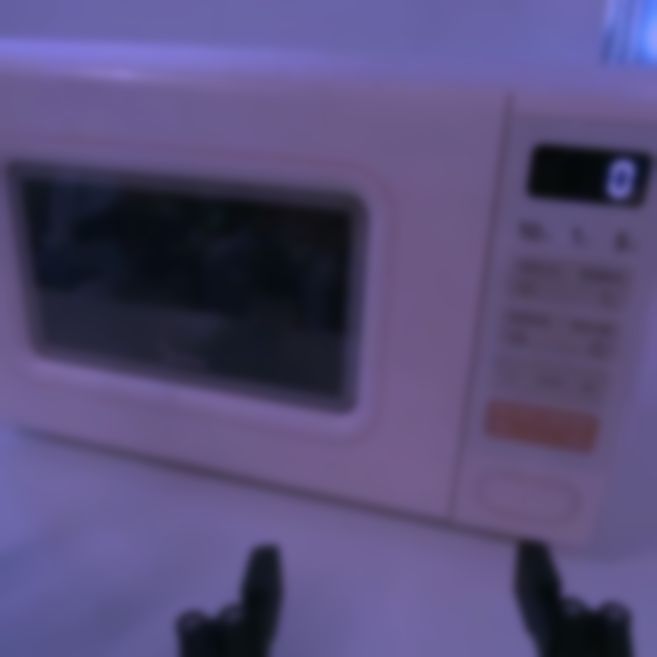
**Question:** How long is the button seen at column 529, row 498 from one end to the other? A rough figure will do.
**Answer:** 0.06 m

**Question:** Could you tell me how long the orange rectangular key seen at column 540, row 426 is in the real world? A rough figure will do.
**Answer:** 0.06 m

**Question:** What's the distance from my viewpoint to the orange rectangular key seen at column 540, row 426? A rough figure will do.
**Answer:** 0.32 m

